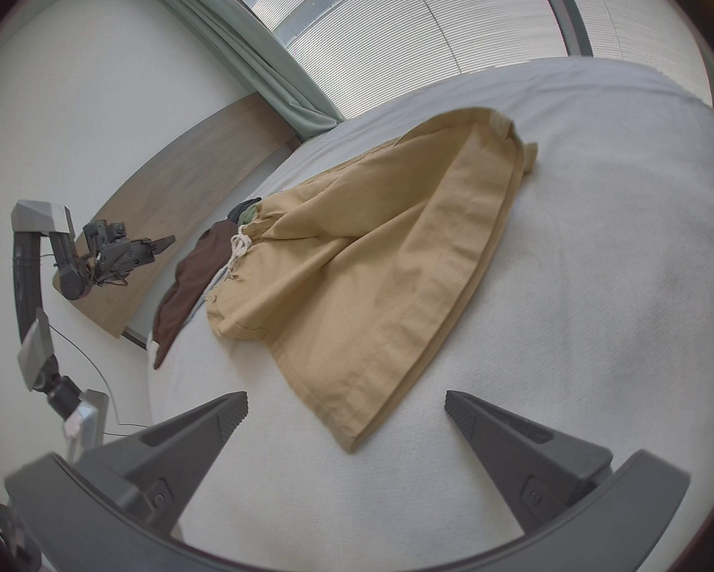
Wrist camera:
Seen from the camera, which is farther off, the point at (439, 414) or the point at (479, 124)? Tell me briefly.

The point at (479, 124) is the more distant one.

camera to the point at (461, 305) distance pls
Use centimeters. A rough figure will do. Tell me briefly.

The camera is 11cm from the point at (461, 305).

depth of the point at (279, 426)
Use centimeters. A rough figure will do. Tell me briefly.

Roughly 13cm from the viewpoint.

I'd like the distance from the camera to the point at (408, 308). Use centimeters. A rough figure will do. Tell me briefly.

Looks like 12cm.

